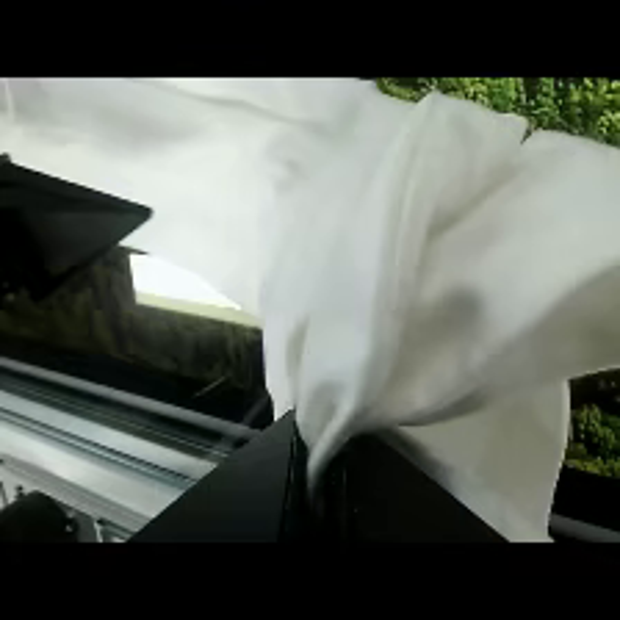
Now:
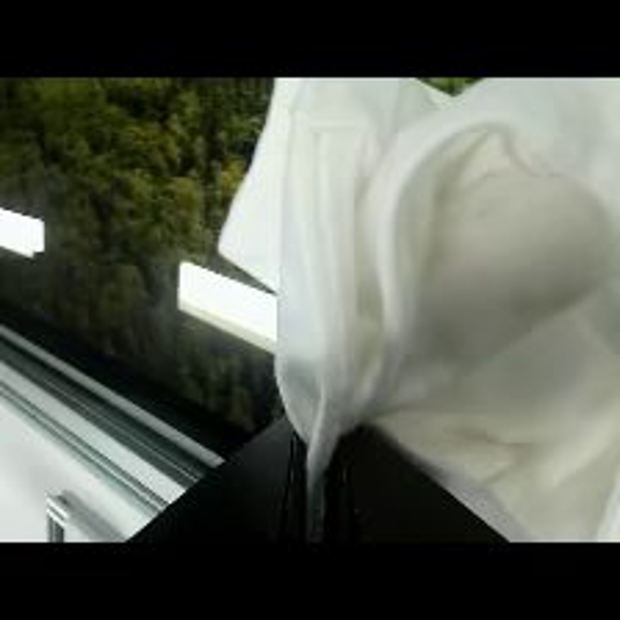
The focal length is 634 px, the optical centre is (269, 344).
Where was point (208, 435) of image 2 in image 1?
[91, 370]
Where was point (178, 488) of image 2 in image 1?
[85, 422]
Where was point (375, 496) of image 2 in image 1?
on the gripper
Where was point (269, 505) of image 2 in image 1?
on the gripper
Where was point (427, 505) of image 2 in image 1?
on the gripper
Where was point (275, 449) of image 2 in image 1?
on the gripper
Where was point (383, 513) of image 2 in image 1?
on the gripper
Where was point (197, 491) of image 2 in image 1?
on the gripper
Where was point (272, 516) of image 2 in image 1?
on the gripper
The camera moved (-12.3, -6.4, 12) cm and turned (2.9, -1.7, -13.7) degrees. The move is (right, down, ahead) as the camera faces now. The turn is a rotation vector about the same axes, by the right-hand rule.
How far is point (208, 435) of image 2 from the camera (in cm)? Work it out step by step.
In image 1: (91, 370)
Lens distortion: small
Without the rotation = (91, 370) rotated by (-2.9, 1.7, 13.7) degrees = (106, 361)
Disparity in x = 106 − 208 = -102 px
Pixels from centre = 106 − 269 = -163 px
Depth = (focal length × move right − pixels from centre × move ahead) / disparity = (634 × (-12.3) − (-163) × 12) / (-102) = (-7798.2 − (-1956)) / (-102) = -5842.2 / (-102) = 57.3 cm
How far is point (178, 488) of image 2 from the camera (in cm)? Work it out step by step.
In image 1: (85, 422)
Lens distortion: small
Without the rotation = (85, 422) rotated by (-2.9, 1.7, 13.7) degrees = (87, 410)
Disparity in x = 87 − 178 = -91 px
Pixels from centre = 87 − 269 = -182 px
Depth = (focal length × move right − pixels from centre × move ahead) / disparity = (634 × (-12.3) − (-182) × 12) / (-91) = (-7798.2 − (-2184)) / (-91) = -5614.2 / (-91) = 61.7 cm
